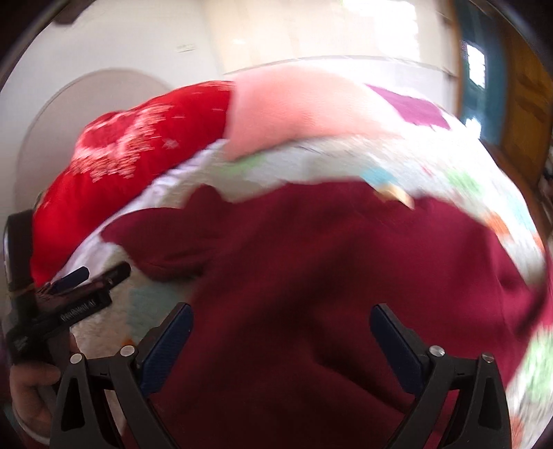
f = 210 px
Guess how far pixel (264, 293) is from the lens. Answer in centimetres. About 17.2 cm from the camera.
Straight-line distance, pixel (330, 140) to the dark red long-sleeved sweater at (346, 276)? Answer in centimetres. Looks like 33.8 cm.
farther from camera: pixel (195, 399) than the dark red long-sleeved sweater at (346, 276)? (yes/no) no
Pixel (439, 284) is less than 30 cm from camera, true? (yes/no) yes
